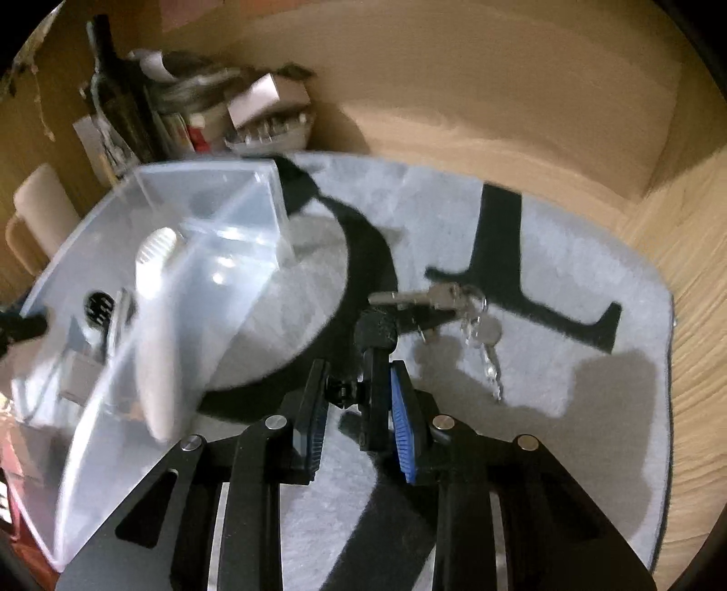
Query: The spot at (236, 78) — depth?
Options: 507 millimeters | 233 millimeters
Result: 233 millimeters
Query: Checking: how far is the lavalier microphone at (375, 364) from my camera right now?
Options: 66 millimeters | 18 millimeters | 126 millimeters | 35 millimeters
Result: 126 millimeters
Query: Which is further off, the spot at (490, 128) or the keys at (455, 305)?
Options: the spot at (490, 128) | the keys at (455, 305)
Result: the spot at (490, 128)
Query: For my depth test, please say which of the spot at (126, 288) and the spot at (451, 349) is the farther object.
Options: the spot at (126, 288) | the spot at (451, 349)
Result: the spot at (126, 288)
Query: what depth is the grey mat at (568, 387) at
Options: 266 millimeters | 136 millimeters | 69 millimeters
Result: 136 millimeters
